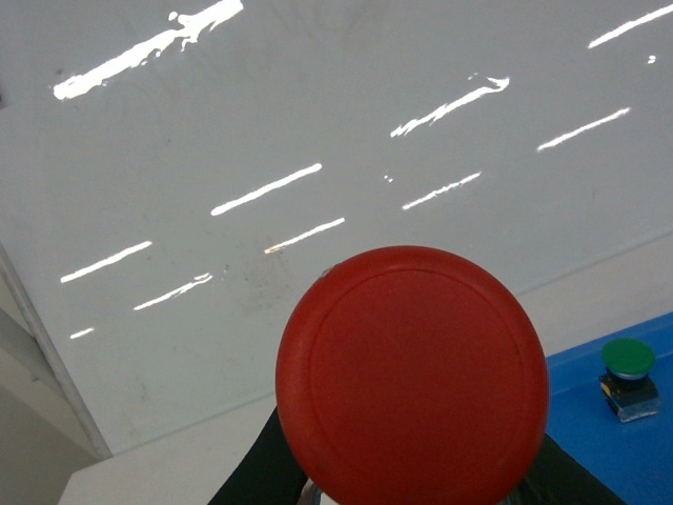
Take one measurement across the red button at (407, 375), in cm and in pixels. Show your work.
Actual size ~ 3.9 cm
Edges: (276, 375), (547, 375)
Size in the image = 547 - 276 = 271 px
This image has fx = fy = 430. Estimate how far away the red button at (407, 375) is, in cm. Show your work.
Distance = focal length * actual size / size in the image = 430 * 3.9 / 271 = 6.2 cm
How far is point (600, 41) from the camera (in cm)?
51.8
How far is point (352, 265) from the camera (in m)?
0.07
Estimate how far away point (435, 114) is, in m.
0.54
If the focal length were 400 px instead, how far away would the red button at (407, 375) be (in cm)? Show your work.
Distance = focal length * actual size / size in the image = 400 * 3.9 / 271 = 5.8 cm
